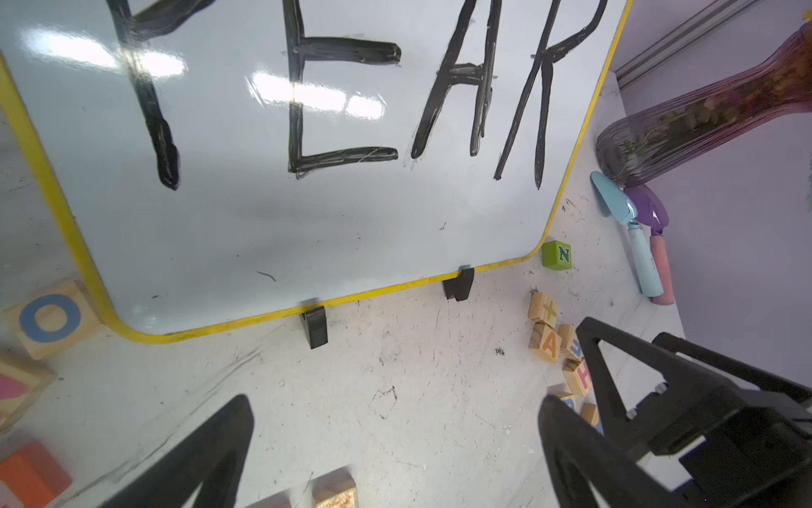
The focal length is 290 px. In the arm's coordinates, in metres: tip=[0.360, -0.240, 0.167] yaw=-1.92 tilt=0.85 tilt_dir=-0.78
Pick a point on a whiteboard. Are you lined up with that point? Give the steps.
Whiteboard: at (215, 240)
Going straight down, the gripper lands at: (318, 371)
Error right in the image ≈ -0.073 m
Error up in the image ≈ 0.071 m
Image right, in the arm's axes = (cos(yaw), sin(yaw)) = (cos(-1.92), sin(-1.92)) = (-0.342, -0.940)
Image up, in the arm's axes = (-sin(yaw), cos(yaw)) = (0.940, -0.342)
Move = error right · image right + error up · image up = -0.073 · (-0.342, -0.940) + 0.071 · (0.940, -0.342) = (0.092, 0.044) m
New position = tip + move = (0.360, -0.240) + (0.092, 0.044) = (0.452, -0.196) m
Distance to move = √(0.092² + 0.044²) = 0.102 m
Lined up (within 0.02 m)? 0.102 ≥ 0.02, so no
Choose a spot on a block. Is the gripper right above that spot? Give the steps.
Block: at (66, 325)
Going straight down, the gripper lands at: (318, 371)
Error right in the image ≈ -0.143 m
Error up in the image ≈ 0.029 m
Image right, in the arm's axes = (cos(yaw), sin(yaw)) = (cos(-1.92), sin(-1.92)) = (-0.342, -0.940)
Image up, in the arm's axes = (-sin(yaw), cos(yaw)) = (0.940, -0.342)
Move = error right · image right + error up · image up = -0.143 · (-0.342, -0.940) + 0.029 · (0.940, -0.342) = (0.076, 0.125) m
New position = tip + move = (0.360, -0.240) + (0.076, 0.125) = (0.436, -0.115) m
Distance to move = √(0.076² + 0.125²) = 0.146 m
Lined up (within 0.02 m)? 0.146 ≥ 0.02, so no
